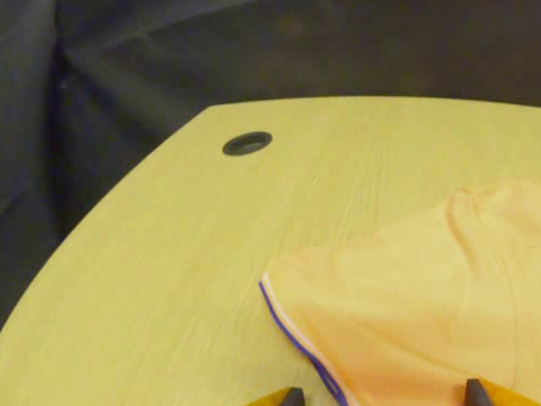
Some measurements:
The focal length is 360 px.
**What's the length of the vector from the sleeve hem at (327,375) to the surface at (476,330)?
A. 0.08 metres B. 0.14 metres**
A. 0.08 metres

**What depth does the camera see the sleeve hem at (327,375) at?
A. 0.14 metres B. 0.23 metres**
A. 0.14 metres

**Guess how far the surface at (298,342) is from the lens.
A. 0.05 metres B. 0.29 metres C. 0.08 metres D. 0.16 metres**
D. 0.16 metres

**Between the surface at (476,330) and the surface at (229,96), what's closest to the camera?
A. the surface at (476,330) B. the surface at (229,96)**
A. the surface at (476,330)

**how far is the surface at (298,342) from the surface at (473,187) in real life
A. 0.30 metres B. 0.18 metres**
B. 0.18 metres

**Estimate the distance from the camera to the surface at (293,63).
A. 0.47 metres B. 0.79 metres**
A. 0.47 metres

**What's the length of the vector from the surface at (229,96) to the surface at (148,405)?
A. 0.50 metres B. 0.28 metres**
A. 0.50 metres

